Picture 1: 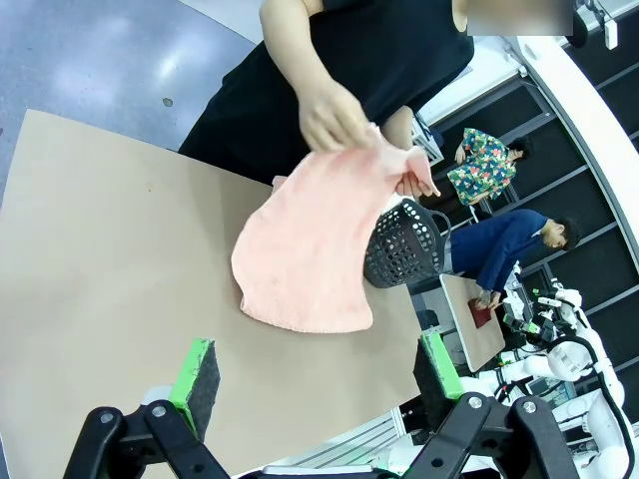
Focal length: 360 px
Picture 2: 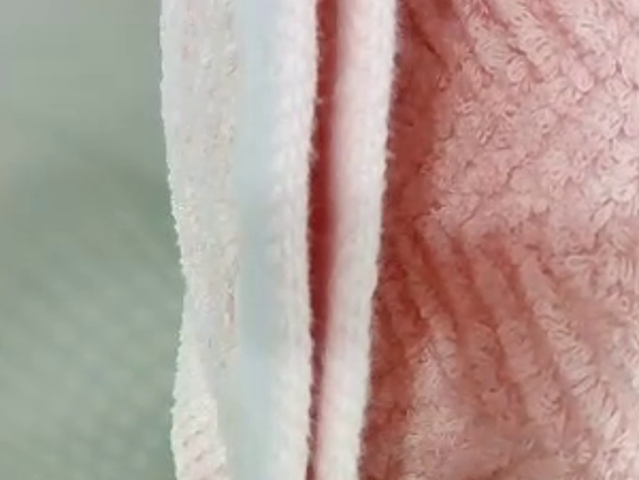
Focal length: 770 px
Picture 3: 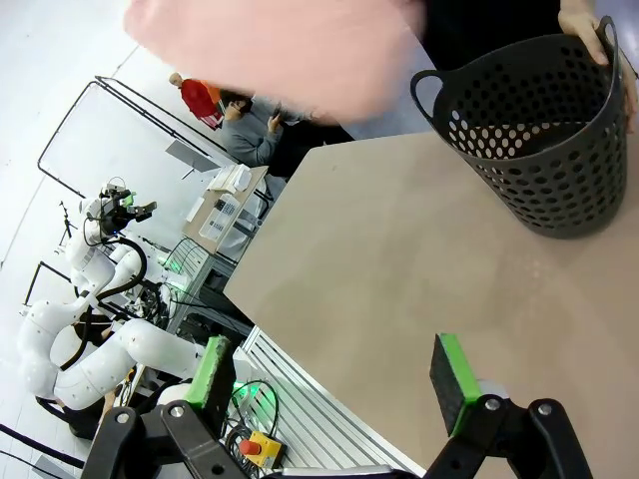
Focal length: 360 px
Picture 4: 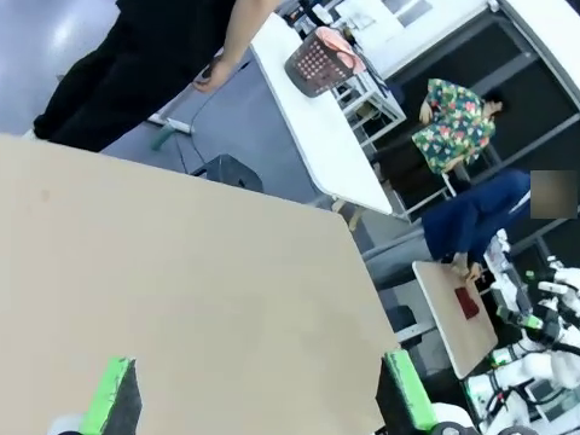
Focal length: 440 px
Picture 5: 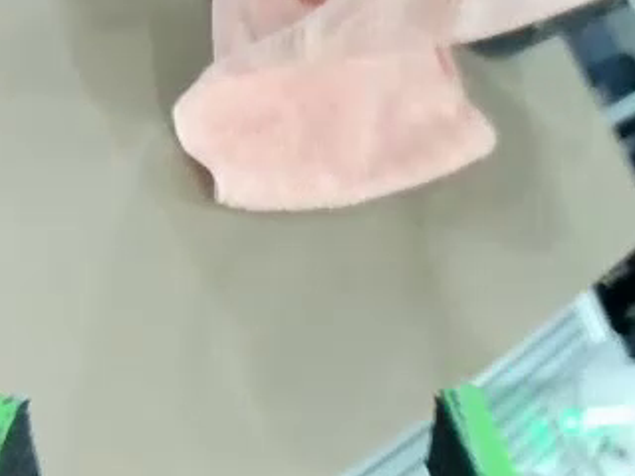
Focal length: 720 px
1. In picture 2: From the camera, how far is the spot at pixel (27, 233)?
0.48 m
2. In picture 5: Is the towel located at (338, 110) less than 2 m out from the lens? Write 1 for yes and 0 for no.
1
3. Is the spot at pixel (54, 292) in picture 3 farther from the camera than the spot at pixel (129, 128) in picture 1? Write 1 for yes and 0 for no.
1
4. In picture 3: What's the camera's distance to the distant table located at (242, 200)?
2.20 m
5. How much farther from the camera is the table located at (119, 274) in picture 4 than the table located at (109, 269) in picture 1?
0.12 m
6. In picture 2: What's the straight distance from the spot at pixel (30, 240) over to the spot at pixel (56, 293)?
0.04 m
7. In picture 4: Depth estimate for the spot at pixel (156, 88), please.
1.11 m
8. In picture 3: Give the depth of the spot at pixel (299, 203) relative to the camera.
1.09 m
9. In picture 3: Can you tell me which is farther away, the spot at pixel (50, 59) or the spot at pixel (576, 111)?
the spot at pixel (50, 59)
